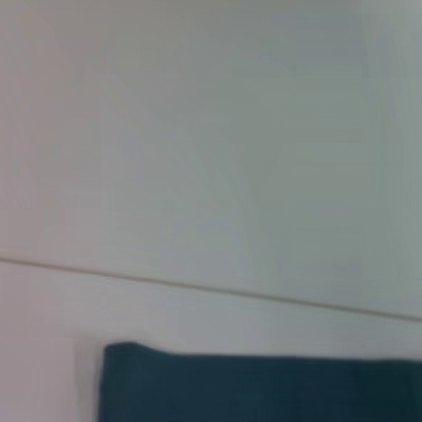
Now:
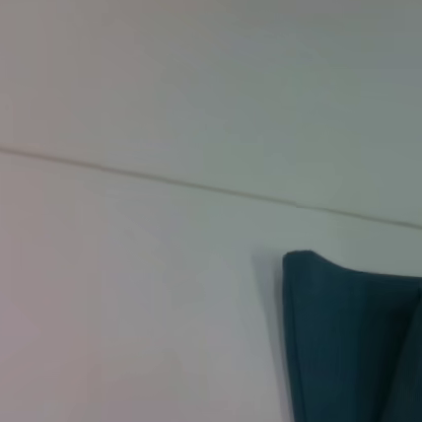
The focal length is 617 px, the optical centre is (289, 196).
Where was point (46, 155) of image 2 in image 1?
out of view
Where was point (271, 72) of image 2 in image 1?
[123, 125]
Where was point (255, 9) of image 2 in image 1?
[114, 51]
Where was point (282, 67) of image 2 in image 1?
[136, 119]
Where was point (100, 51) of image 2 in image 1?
out of view
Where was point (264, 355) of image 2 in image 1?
out of view
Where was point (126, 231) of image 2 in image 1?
out of view
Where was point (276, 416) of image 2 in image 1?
out of view
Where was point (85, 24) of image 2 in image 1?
out of view
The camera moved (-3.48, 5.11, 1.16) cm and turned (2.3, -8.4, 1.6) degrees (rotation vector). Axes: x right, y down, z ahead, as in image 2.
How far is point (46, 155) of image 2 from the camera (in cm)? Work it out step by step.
Match in image 1: out of view, so can't triangulate
Depth ≈ 28.0 cm
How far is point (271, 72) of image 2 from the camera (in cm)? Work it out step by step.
Match in image 1: (123, 125)
Lens distortion: small
Corrected for the turn = (123, 125) rotated by (-2.3, 8.4, -1.6) degrees = (216, 155)
Shift in y = 155 - 72 = 83 px
Pixels from centre = 155 - 196 = -41 px
Depth = (focal length × move down - pixels from centre × move ahead) / shift = (617 × 5.11 - (-41) × 1.16) / 83 = (3152.87 - (-47.56)) / 83 = 3200.43 / 83 = 38.6 cm
